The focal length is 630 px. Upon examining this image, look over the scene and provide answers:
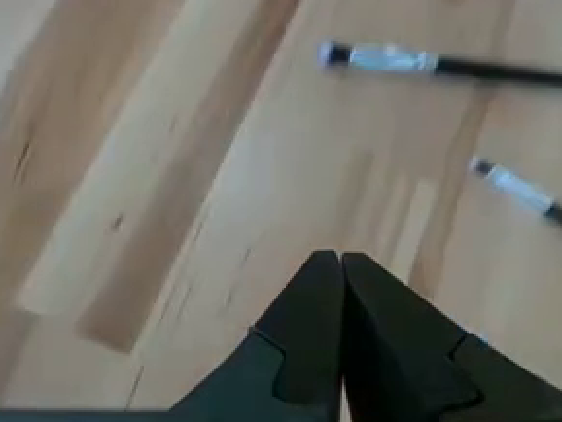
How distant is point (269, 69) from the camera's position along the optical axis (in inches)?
10.67

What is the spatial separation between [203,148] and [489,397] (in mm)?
206

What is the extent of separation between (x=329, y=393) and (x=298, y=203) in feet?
0.65

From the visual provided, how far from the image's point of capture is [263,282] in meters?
0.25

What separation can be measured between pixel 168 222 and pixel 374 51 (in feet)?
0.40

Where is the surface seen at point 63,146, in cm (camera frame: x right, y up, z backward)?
(-8.4, 2.5, -24.3)

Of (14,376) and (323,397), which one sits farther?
(14,376)

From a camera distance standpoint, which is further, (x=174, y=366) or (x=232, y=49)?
(x=232, y=49)

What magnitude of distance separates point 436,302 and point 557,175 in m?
0.09

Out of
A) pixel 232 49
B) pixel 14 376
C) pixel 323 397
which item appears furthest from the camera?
pixel 232 49

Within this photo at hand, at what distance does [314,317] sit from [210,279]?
0.17m

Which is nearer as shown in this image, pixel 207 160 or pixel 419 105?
pixel 207 160

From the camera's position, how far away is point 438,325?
78mm

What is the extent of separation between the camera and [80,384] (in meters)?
0.23

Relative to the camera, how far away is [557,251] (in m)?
0.28

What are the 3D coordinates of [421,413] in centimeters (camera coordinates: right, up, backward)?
(1.4, -2.0, -6.4)

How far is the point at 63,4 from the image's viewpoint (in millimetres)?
255

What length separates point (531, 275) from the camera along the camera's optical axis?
27.9 cm

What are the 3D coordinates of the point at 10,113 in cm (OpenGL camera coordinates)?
(-10.4, 3.7, -24.1)

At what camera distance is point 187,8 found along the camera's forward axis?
0.27 meters

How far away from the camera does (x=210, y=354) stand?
0.24 m

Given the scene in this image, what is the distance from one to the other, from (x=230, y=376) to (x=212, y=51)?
220 mm

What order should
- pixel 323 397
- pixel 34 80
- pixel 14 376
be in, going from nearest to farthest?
pixel 323 397 < pixel 14 376 < pixel 34 80
